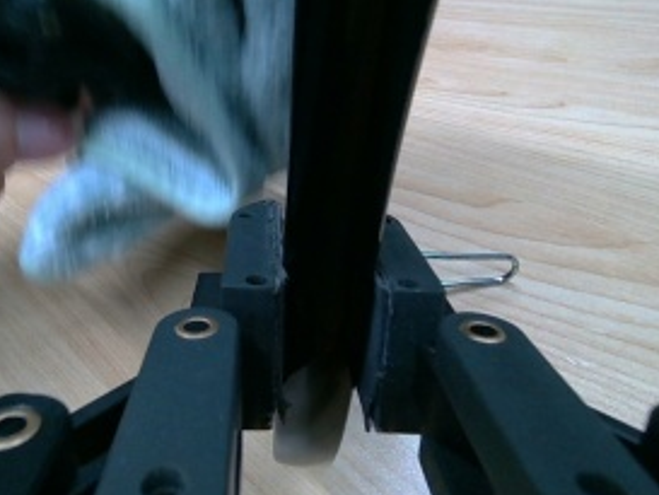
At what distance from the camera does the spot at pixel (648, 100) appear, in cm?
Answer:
About 29.8 centimeters from the camera.
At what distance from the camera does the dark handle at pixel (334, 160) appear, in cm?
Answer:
About 7.2 centimeters from the camera.
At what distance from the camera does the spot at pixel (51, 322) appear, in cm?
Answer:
About 21.2 centimeters from the camera.
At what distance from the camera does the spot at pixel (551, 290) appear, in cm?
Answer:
About 20.2 centimeters from the camera.
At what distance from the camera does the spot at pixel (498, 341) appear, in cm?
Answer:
About 7.5 centimeters from the camera.
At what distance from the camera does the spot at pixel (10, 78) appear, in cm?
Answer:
About 12.8 centimeters from the camera.
